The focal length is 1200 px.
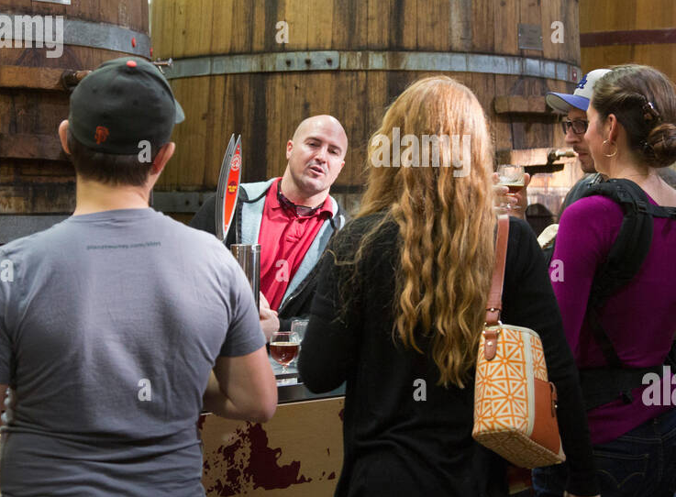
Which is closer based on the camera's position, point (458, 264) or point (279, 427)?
point (458, 264)

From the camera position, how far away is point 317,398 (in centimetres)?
310

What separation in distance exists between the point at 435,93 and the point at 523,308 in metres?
0.43

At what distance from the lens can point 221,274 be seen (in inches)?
79.9

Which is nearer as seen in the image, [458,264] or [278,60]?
[458,264]

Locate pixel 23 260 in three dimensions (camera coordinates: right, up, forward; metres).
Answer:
(-0.49, -0.02, 1.91)

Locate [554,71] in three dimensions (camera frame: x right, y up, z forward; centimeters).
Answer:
(86, 70, 470)

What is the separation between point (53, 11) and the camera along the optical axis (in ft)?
13.1

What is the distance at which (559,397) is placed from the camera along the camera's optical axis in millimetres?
2249

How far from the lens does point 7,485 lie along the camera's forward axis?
1937mm

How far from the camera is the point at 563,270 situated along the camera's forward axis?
245 centimetres

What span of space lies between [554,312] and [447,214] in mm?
296

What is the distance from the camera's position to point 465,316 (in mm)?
2102

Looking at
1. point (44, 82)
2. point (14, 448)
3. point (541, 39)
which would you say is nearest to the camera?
point (14, 448)

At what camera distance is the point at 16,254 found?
1913mm

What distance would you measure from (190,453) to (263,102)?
264 centimetres

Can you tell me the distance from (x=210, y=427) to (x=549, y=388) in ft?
3.31

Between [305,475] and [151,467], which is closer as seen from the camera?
[151,467]

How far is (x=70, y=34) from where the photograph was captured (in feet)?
13.3

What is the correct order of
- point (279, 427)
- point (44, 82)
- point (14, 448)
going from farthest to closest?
1. point (44, 82)
2. point (279, 427)
3. point (14, 448)

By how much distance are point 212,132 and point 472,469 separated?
276cm

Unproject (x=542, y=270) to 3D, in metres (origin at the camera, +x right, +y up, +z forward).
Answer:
(0.38, -0.04, 2.21)

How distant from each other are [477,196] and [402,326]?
0.28m
